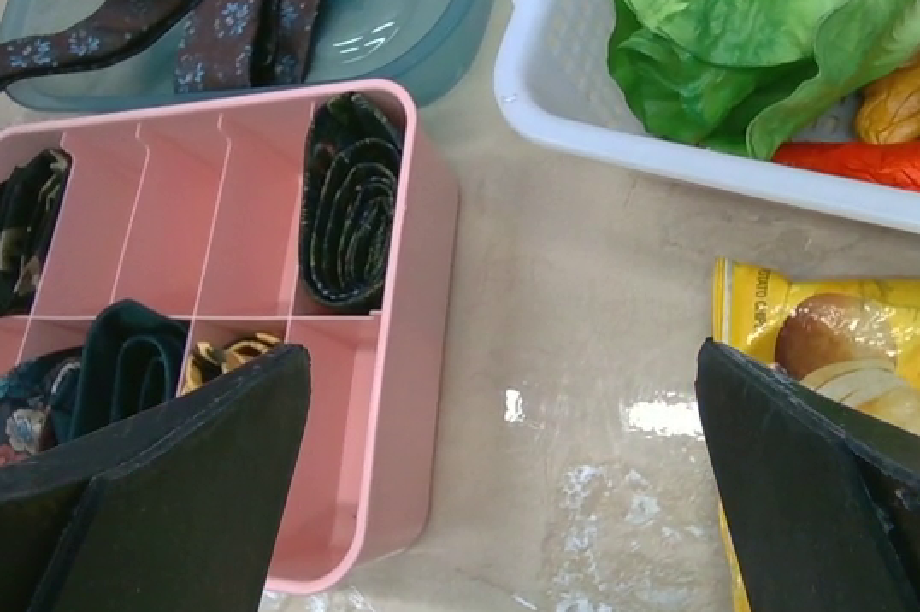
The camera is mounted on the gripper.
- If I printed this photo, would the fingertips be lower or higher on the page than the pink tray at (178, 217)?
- The fingertips are lower in the photo.
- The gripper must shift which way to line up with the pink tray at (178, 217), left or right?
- From what I can see, left.
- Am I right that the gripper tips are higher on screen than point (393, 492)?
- Yes.
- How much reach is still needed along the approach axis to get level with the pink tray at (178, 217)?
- 8.0 in ahead.
